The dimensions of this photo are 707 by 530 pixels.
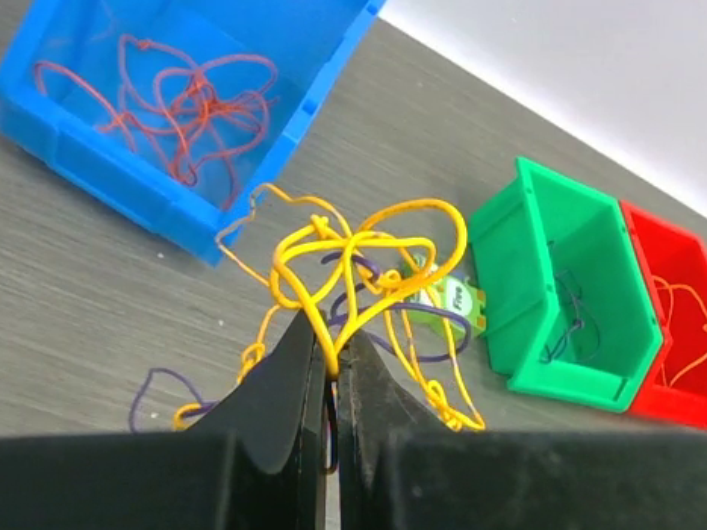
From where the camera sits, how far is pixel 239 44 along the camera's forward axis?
20.85 inches

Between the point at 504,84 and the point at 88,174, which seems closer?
the point at 88,174

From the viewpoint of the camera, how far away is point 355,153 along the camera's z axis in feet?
1.803

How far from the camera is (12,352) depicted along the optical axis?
33.0cm

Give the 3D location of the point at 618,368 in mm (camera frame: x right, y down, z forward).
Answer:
(211, 83, 523)

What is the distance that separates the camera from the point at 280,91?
1.743 feet

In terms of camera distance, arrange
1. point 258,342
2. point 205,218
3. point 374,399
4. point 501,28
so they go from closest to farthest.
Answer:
point 374,399 → point 205,218 → point 258,342 → point 501,28

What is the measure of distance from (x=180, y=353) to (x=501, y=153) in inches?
16.62

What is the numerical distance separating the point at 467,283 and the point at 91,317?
27.6cm

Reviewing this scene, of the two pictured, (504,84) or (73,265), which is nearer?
(73,265)

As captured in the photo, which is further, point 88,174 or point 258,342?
point 258,342

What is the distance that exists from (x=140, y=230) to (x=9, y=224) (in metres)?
0.073

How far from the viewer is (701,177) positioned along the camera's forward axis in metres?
0.843

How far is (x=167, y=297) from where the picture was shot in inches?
15.41

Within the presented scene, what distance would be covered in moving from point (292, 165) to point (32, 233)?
0.660 ft

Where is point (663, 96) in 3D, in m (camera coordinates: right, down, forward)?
(0.358, -0.195, 0.754)

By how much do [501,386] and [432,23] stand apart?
0.410m

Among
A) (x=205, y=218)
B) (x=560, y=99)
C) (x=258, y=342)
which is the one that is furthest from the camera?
(x=560, y=99)

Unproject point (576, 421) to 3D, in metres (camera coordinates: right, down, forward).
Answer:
(0.178, 0.126, 0.526)

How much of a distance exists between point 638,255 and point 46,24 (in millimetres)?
467

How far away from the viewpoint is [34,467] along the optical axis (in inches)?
1.31

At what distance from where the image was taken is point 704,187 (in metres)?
0.853

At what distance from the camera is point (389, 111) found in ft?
1.994
